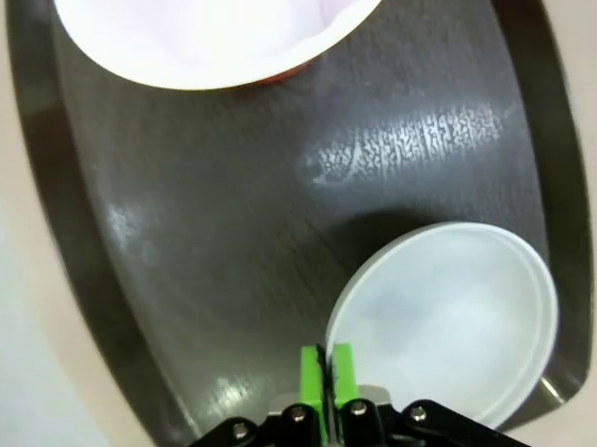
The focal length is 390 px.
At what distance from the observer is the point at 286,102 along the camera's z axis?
0.189 m

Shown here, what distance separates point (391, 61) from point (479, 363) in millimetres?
158

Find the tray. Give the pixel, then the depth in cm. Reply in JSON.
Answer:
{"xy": [239, 202], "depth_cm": 20.0}

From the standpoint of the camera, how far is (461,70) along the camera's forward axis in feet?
0.599

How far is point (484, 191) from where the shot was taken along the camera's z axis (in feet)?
0.641

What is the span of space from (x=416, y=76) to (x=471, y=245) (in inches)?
3.68

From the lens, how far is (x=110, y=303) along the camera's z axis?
207 millimetres

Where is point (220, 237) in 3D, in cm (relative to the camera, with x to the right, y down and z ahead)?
(-4.2, 0.8, 20.4)

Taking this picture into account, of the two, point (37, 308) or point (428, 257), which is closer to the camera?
point (428, 257)

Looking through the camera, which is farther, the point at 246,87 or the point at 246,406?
the point at 246,406

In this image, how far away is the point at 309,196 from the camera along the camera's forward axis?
19.8 cm

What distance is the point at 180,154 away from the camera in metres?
0.196

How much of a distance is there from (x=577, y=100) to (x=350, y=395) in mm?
215

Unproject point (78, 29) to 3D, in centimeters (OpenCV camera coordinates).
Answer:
(-5.9, -5.1, 8.2)

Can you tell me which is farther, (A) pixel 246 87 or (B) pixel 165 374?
(B) pixel 165 374

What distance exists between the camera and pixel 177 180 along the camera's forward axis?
198 mm

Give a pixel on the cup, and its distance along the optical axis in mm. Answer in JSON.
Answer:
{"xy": [216, 10], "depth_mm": 178}

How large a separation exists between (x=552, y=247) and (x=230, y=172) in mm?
193

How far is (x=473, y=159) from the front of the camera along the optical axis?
0.630 ft
